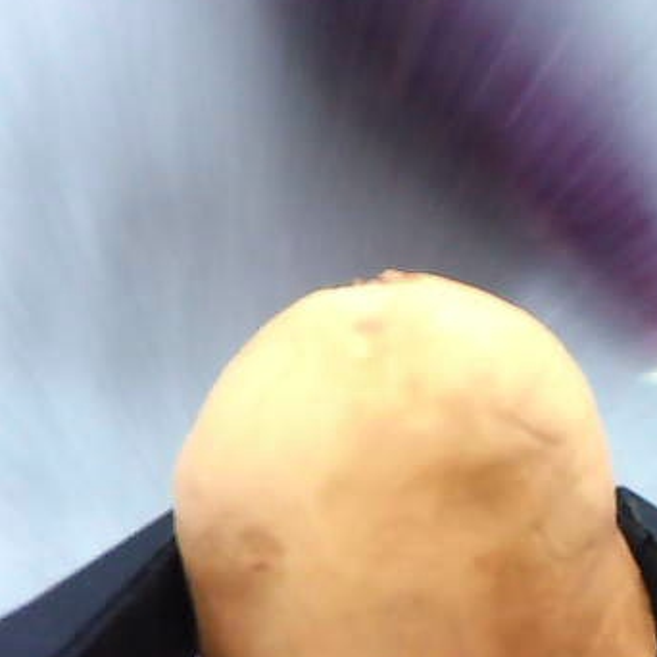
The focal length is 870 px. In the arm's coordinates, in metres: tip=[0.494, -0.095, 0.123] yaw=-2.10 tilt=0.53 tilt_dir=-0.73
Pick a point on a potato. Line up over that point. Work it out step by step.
Potato: pixel (410, 535)
Spot straight below the gripper: (411, 519)
Offset right in the picture ≈ -0.005 m
Offset up in the picture ≈ -0.001 m
Picture right, in the arm's axes = (cos(yaw), sin(yaw)) = (cos(-2.10), sin(-2.10)) = (-0.505, -0.863)
Picture up, in the arm's axes = (-sin(yaw), cos(yaw)) = (0.863, -0.505)
Move = offset right × picture right + offset up × picture up = -0.005 × (-0.505, -0.863) + (-0.001) × (0.863, -0.505) = (0.002, 0.005) m
Goal = tip + move = (0.494, -0.095) + (0.002, 0.005) = (0.496, -0.090) m
Length of the move = √(0.002² + 0.005²) = 0.005 m
Lined up before moving (within 0.02 m)? 0.005 < 0.02, so yes
